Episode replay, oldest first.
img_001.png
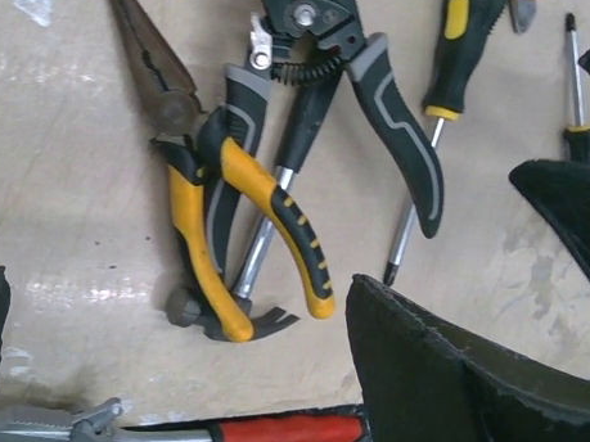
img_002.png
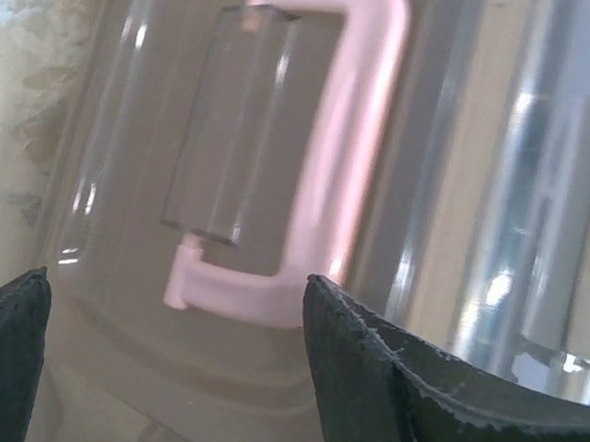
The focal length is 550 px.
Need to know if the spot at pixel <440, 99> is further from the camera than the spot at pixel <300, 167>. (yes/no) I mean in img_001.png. yes
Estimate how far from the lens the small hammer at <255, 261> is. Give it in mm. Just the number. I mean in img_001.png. 261
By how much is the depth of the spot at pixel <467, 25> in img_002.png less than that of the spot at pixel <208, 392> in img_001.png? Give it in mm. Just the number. 111
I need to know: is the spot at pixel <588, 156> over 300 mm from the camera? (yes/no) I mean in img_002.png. no
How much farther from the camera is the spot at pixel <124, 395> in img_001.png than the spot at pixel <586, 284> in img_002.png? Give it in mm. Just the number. 60
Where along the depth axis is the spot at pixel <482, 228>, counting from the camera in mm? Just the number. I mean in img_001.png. 374
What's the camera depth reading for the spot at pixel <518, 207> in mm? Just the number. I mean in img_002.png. 175
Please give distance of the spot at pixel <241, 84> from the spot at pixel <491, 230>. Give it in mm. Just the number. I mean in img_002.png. 90
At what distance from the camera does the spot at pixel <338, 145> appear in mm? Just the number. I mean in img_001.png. 291
